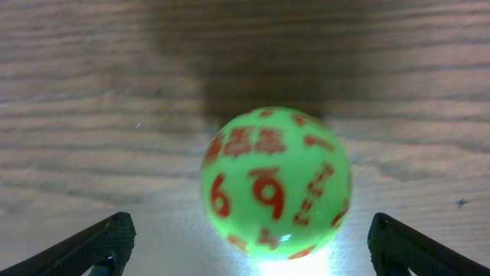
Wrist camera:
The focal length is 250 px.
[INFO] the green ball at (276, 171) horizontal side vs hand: Right.
